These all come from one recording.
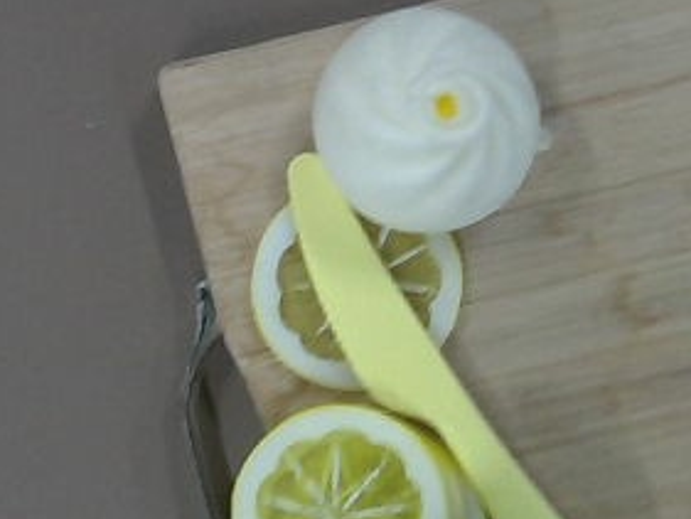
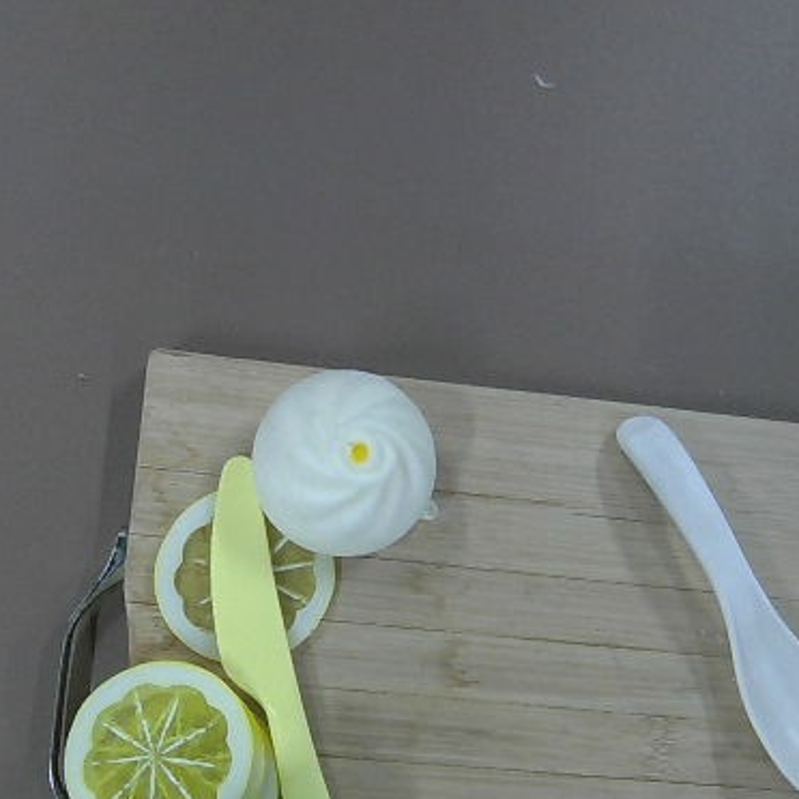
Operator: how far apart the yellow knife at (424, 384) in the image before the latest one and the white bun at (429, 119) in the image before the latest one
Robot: Approx. 7.6 cm
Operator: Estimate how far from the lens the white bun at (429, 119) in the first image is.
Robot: Approx. 28.3 cm
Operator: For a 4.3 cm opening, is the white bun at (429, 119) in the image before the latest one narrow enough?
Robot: No
